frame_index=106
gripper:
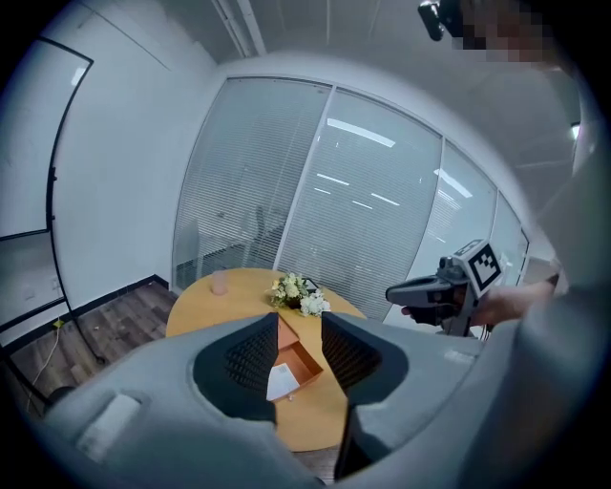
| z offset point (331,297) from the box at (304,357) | 56.7 centimeters. |
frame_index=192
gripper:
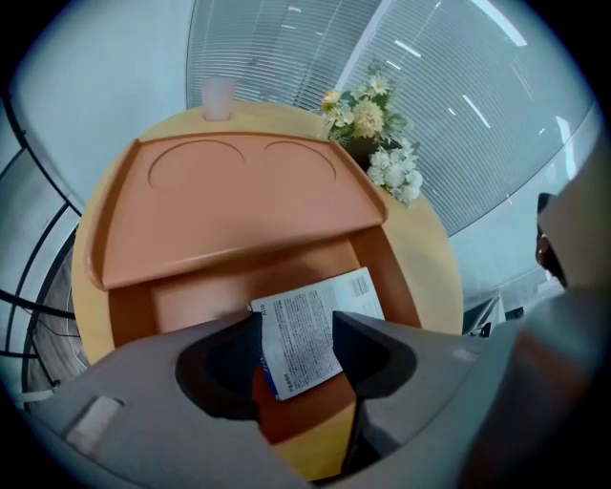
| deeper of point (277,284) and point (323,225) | Point (277,284). |
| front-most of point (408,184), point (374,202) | Point (374,202). |
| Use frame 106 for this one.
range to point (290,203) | 109.5 centimeters. |
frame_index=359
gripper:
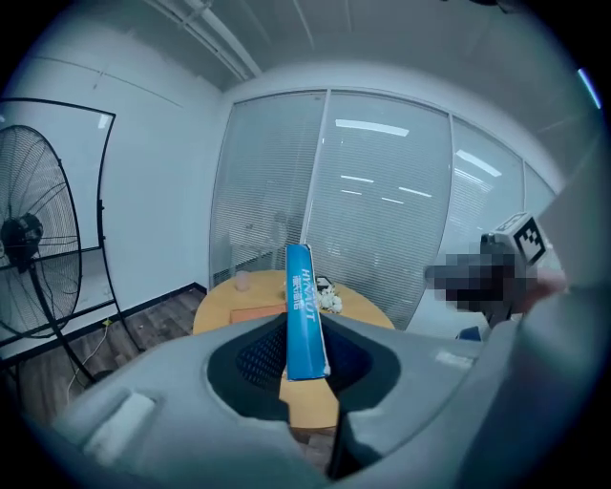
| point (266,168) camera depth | 124.5 centimeters. |
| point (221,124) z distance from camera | 130.9 centimeters. |
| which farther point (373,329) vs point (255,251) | Point (255,251). |
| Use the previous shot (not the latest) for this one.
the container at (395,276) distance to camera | 14.0 centimeters. |
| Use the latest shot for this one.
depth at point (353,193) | 106.6 centimeters. |
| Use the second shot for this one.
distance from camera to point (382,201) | 14.5 centimeters. |
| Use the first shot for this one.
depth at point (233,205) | 113.3 centimeters. |
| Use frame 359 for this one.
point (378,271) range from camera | 109.4 centimeters. |
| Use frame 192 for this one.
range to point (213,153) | 10.8 centimeters. |
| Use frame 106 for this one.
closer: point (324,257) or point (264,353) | Point (264,353). |
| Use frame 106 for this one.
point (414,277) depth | 111.7 centimeters. |
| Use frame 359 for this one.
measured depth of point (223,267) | 158.1 centimeters. |
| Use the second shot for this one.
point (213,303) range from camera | 10.7 centimeters. |
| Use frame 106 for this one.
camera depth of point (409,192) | 101.0 centimeters. |
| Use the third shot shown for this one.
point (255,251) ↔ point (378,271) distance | 115.5 centimeters. |
